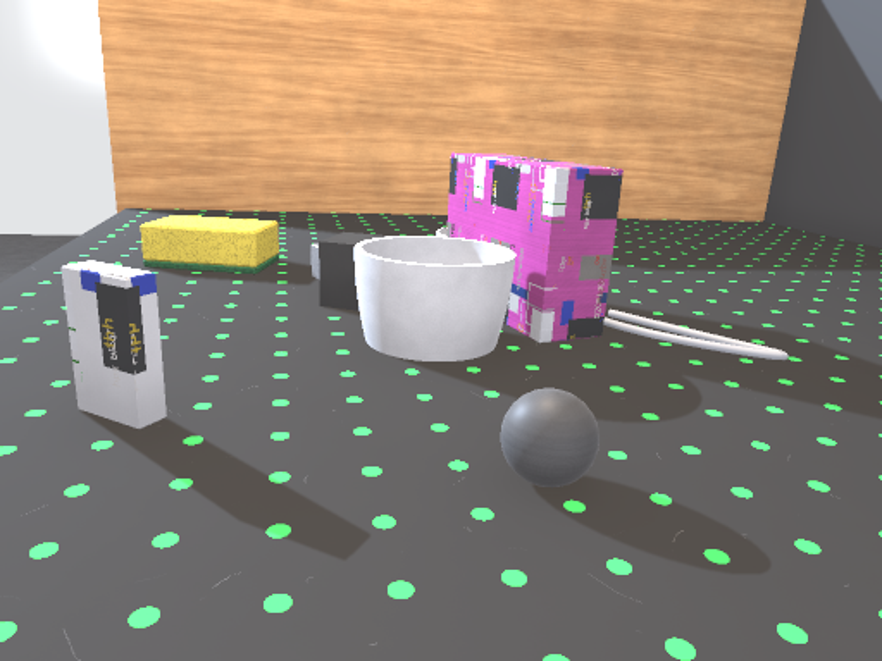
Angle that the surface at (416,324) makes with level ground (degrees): 81
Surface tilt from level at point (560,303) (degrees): 90
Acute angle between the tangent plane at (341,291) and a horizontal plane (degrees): 90
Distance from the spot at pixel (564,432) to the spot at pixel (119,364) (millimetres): 196
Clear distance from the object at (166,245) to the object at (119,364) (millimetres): 285
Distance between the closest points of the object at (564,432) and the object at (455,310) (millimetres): 119
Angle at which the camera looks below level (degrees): 17
